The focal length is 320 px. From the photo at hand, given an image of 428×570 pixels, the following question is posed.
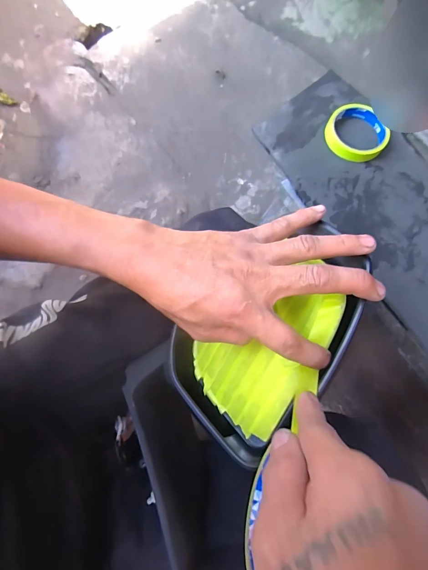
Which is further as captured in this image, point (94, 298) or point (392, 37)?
point (392, 37)

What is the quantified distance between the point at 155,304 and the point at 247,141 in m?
0.726

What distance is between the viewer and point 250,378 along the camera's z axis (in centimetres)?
28.8

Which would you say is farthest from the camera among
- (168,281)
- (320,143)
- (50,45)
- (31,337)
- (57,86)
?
(50,45)

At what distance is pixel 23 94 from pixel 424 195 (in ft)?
3.311

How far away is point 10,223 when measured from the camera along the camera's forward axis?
0.259 meters

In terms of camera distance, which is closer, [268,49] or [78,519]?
[78,519]

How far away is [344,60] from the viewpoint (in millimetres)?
1024

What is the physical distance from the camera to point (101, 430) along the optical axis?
1.260 feet

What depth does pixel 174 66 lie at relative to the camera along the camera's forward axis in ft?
2.981

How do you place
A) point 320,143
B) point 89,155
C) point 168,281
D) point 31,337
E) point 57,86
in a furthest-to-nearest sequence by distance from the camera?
point 57,86 → point 89,155 → point 320,143 → point 31,337 → point 168,281

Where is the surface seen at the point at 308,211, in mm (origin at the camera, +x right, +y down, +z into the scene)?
(78, -61, 266)

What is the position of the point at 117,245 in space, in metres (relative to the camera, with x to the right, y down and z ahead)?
(-0.074, -0.030, 0.247)

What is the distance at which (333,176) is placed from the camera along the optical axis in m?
0.468

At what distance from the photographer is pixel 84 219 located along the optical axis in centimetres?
25.9

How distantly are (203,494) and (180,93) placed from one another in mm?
936

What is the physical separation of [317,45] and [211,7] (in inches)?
13.56

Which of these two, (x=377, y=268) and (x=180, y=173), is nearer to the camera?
(x=377, y=268)

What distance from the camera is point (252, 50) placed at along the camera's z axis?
898 millimetres

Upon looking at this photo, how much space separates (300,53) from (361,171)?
0.651 meters

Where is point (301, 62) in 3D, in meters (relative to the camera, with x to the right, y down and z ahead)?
(0.246, -0.625, 0.904)

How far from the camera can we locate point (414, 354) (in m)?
0.634

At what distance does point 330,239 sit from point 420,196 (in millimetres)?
335
